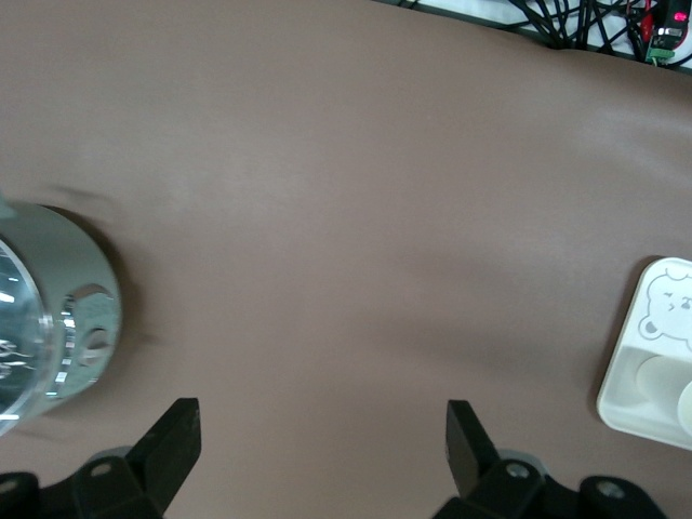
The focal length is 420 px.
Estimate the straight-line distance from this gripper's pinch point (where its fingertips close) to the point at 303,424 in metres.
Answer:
0.397

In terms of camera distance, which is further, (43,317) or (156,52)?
(156,52)

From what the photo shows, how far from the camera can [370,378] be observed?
0.525 m

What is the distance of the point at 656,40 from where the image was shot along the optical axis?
0.476 m

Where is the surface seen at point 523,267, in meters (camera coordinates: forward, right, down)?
(0.509, 0.213, 0.004)

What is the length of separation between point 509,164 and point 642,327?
0.258 metres

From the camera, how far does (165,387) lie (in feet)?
1.742

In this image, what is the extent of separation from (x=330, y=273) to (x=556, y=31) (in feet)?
1.269

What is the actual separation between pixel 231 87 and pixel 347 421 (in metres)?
0.433

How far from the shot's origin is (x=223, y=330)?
52.3 cm

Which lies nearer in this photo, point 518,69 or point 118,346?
point 518,69

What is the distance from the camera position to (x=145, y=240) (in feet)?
1.685

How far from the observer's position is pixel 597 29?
48.8cm

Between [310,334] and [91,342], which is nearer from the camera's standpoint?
[91,342]

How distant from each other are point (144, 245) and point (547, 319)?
0.505m

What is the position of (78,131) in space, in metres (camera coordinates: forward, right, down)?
(0.502, -0.328, -0.161)

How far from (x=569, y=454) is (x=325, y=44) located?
1.933 ft

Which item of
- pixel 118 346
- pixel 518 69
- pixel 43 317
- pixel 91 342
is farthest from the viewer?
pixel 118 346

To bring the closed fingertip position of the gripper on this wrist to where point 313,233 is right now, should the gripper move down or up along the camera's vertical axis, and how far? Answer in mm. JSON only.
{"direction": "up", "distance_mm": 100}

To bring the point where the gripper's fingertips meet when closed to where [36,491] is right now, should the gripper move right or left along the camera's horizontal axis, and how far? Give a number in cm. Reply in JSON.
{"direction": "left", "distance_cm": 6.5}

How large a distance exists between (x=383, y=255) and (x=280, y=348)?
17.2cm

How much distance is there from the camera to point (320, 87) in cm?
49.3

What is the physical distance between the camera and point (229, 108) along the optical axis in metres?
0.497

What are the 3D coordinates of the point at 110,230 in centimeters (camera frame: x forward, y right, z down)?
(51.3, -29.4, -4.1)

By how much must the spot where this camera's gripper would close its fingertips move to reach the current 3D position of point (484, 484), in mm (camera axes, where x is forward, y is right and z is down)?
(-65, 43, -10)

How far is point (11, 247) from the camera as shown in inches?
14.96

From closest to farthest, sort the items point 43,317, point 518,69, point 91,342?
point 43,317
point 91,342
point 518,69
